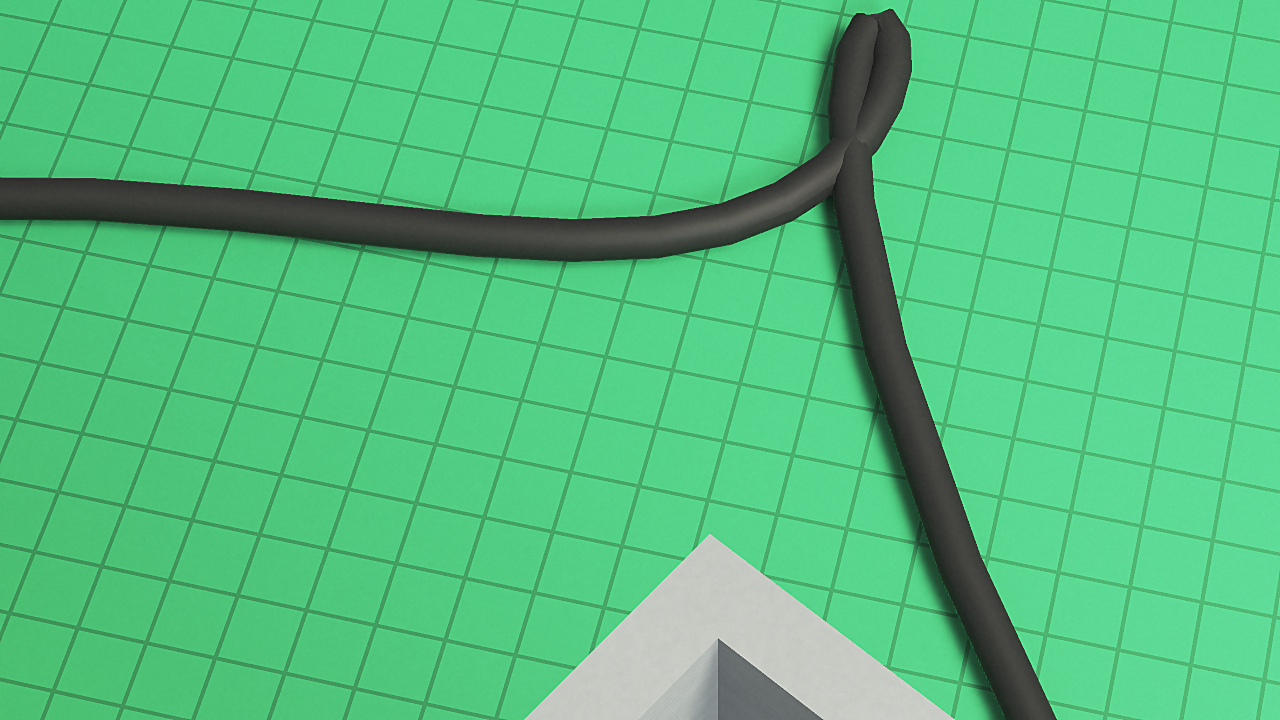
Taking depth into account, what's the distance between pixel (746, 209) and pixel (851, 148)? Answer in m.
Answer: 0.018 m
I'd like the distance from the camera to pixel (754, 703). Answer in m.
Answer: Looks like 0.226 m.
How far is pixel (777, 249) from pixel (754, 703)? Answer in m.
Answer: Straight line: 0.226 m.
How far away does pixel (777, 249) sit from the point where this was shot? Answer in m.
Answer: About 0.447 m.
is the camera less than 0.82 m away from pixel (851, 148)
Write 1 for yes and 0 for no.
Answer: 1
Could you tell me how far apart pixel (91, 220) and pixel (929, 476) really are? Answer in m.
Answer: Around 0.124 m.
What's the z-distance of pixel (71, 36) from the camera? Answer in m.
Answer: About 0.470 m from the camera.
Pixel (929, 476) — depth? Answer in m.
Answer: Pixel (929, 476) sits about 0.420 m away.
